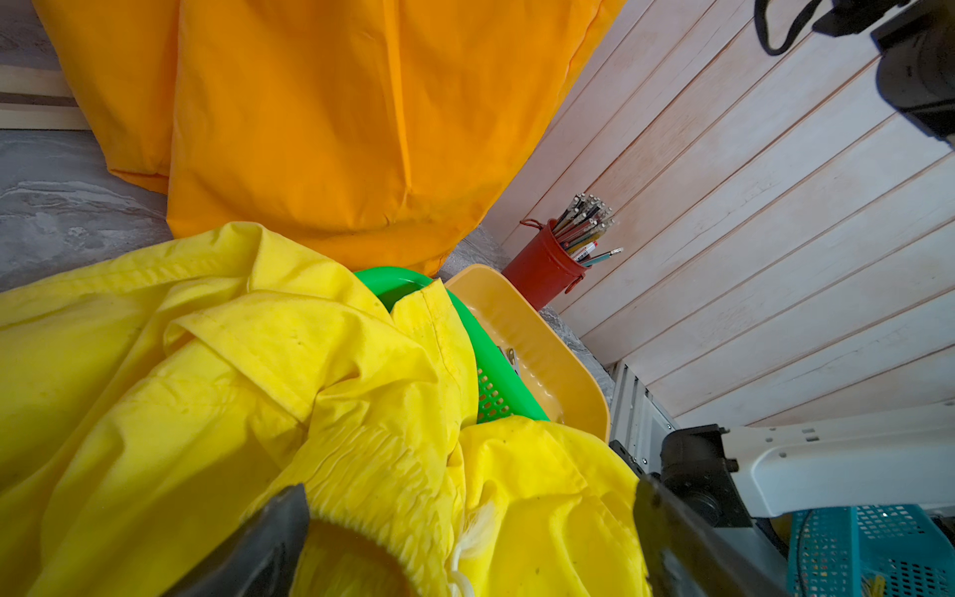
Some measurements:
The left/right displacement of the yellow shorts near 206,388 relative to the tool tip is 10.1 cm to the left.
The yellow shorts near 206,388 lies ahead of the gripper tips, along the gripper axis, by 3.9 cm.
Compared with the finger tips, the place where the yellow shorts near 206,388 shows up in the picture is higher.
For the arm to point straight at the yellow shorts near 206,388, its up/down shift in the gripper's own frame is 0.3 cm up.
